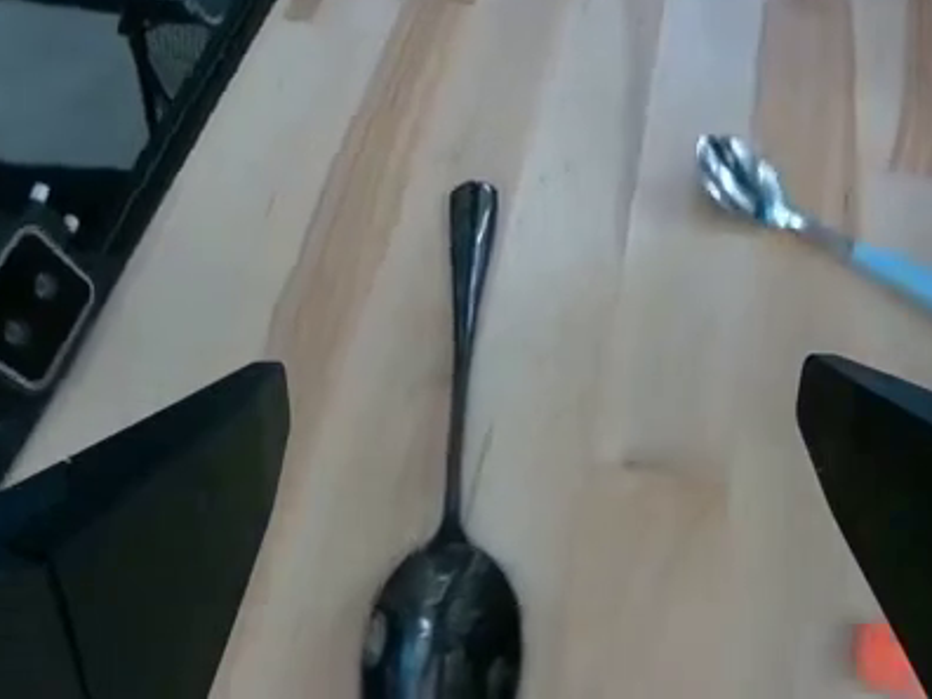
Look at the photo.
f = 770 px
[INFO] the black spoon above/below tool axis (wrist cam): Down: 10 cm
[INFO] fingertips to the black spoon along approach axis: 6 cm
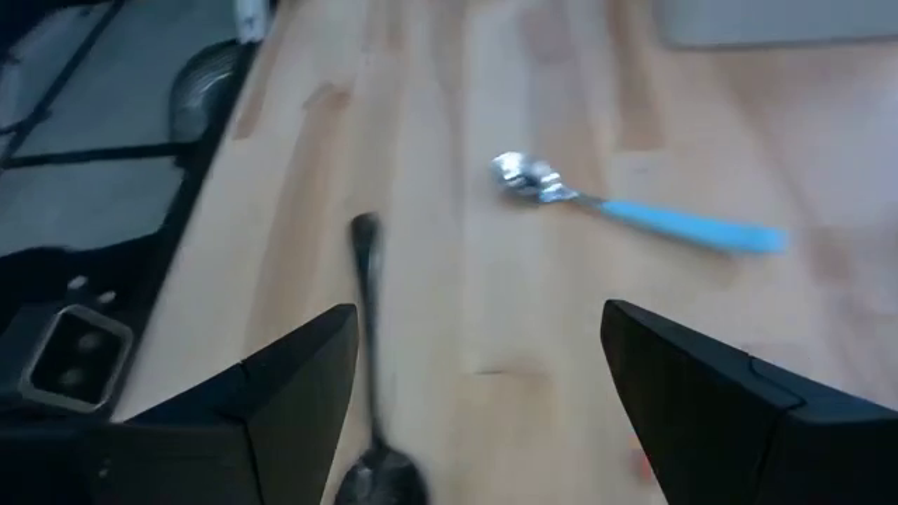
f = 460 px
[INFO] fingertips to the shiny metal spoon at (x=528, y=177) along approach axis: 18 cm
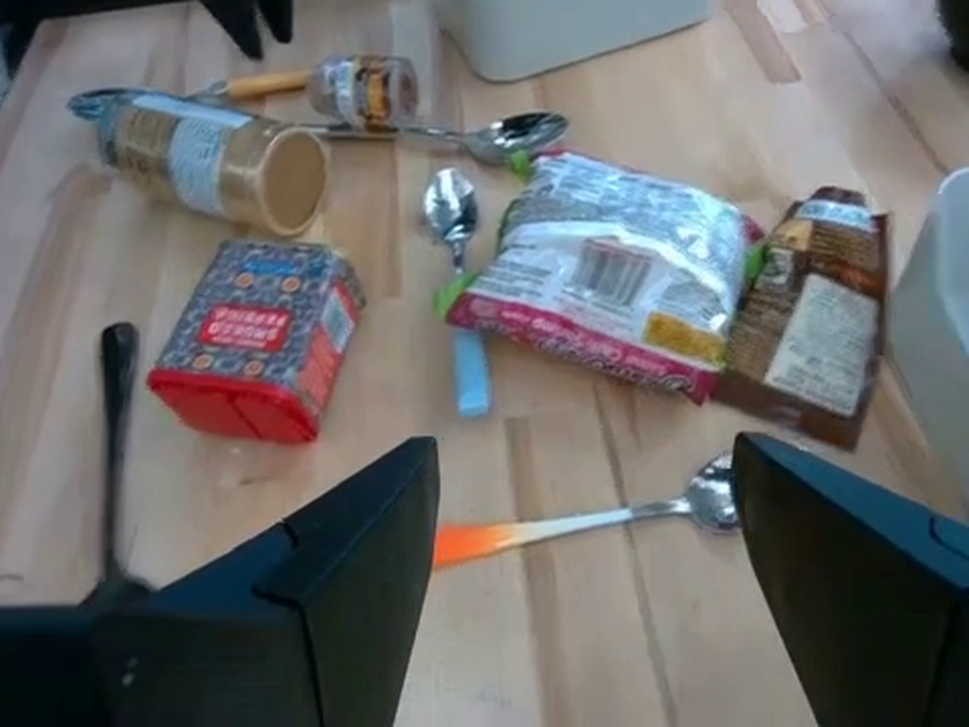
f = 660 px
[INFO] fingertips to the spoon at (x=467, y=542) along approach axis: 13 cm
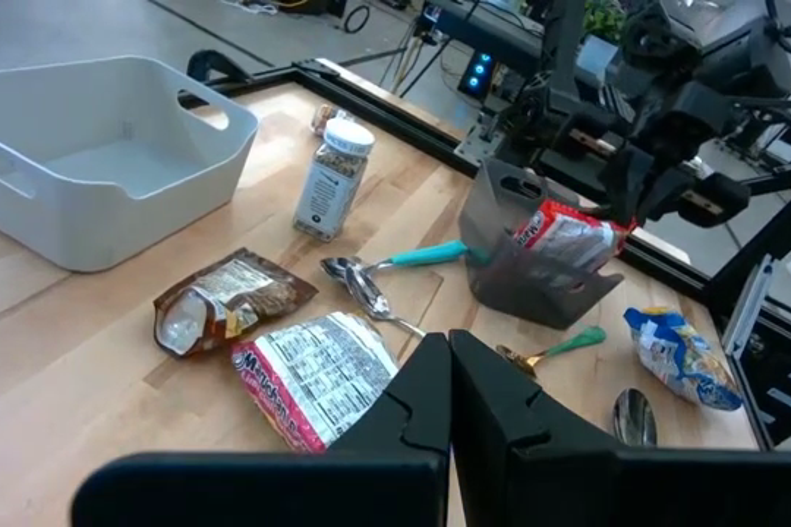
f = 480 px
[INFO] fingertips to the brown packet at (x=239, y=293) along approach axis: 23 cm
